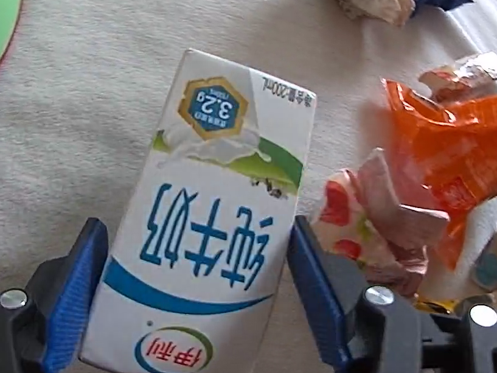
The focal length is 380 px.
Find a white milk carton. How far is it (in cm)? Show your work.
Pixel: (201, 229)
Edges: (129, 203), (286, 254)
Apparent size = √((286 − 129)² + (254 − 203)²) = 165 px
Real size ≈ 5.0 cm
Distance from the camera = focal length × real size / apparent size = 380 × 5.0 / 165 = 11.5 cm
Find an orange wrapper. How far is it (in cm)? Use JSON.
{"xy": [462, 137], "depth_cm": 17.9}
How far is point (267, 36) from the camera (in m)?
0.21
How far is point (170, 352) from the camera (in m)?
0.09
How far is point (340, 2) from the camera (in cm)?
23.9
